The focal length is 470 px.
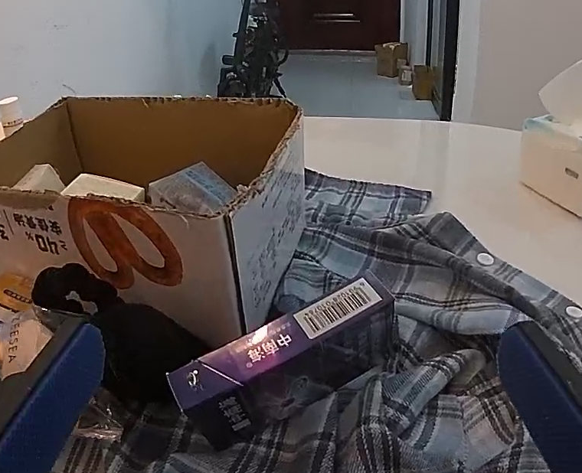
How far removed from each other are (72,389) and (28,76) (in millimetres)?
1241

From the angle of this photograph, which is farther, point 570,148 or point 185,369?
point 570,148

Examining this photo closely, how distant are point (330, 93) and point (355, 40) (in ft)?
3.967

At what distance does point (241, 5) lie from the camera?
3.013 meters

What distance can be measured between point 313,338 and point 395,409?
54 mm

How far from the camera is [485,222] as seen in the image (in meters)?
0.361

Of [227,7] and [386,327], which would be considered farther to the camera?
[227,7]

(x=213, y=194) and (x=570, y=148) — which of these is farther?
(x=570, y=148)

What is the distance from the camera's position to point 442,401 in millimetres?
204

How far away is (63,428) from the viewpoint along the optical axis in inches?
3.37

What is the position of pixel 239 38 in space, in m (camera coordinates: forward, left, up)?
(2.013, 0.240, 0.900)

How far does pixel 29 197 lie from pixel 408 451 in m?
0.222

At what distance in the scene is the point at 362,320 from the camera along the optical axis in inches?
7.43

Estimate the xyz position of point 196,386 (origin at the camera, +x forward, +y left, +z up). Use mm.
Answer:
(174, 36, -59)

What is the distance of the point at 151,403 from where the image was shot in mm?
217

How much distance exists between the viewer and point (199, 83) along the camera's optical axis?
2393 millimetres

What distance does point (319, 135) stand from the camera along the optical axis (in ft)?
1.696

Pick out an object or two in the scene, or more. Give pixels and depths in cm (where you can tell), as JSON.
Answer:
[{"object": "purple carton", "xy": [292, 357], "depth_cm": 18.0}, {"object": "box", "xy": [146, 204]}, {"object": "white table", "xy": [452, 158], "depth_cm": 46.0}]
